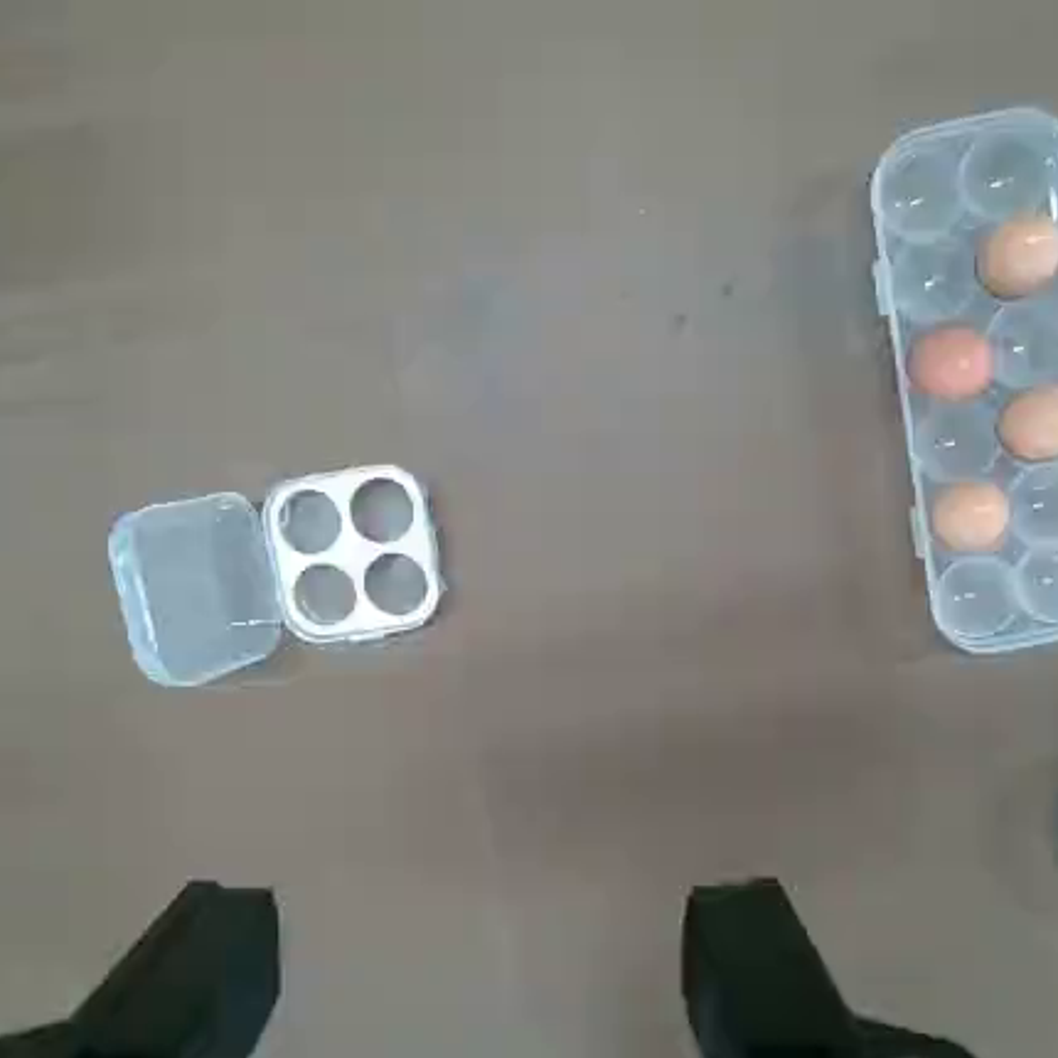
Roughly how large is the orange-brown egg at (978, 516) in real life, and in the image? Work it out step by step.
Real size ≈ 4.2 cm
Edges: (933, 516), (1007, 516)
Size in pixels = 1007 - 933 = 74 px
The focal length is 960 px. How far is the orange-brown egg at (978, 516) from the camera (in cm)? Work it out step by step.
Distance from the camera = focal length · real size / size in pixels = 960 · 4.2 / 74 = 54.5 cm
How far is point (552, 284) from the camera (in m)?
0.581
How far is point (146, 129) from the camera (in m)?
0.580
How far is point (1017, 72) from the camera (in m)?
0.541
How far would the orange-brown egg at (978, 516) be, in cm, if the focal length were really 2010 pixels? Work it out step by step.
Distance from the camera = focal length · real size / size in pixels = 2010 · 4.2 / 74 = 114.1 cm
